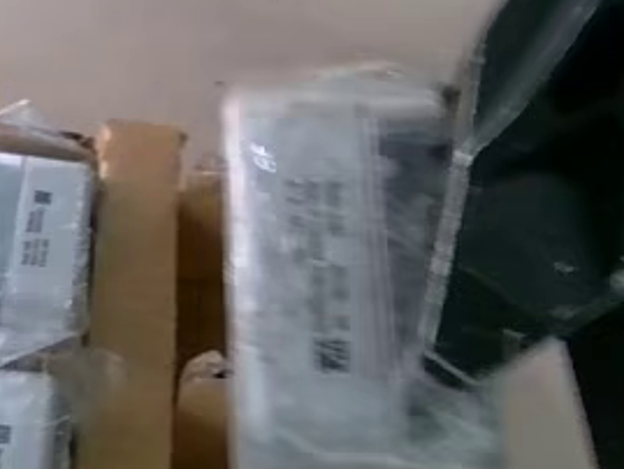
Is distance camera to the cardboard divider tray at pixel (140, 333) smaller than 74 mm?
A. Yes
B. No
B

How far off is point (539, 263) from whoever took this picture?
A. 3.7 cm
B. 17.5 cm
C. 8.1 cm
C

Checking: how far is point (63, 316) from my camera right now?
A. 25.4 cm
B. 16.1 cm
B

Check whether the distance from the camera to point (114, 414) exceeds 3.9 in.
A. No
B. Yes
B

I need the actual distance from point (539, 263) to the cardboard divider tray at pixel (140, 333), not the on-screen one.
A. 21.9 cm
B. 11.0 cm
B

